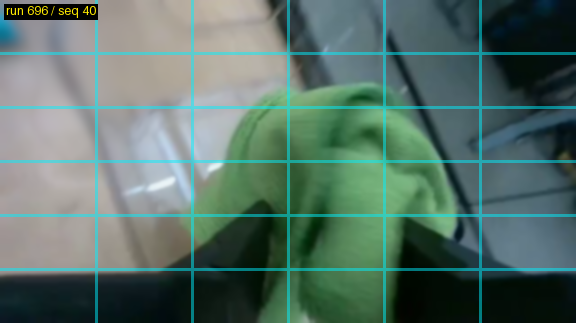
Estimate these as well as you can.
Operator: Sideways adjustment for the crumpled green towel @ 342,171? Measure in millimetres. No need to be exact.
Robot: 4 right
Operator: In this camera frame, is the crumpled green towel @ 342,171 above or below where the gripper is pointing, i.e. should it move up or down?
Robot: up
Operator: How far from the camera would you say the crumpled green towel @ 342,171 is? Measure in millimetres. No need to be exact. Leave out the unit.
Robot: 80
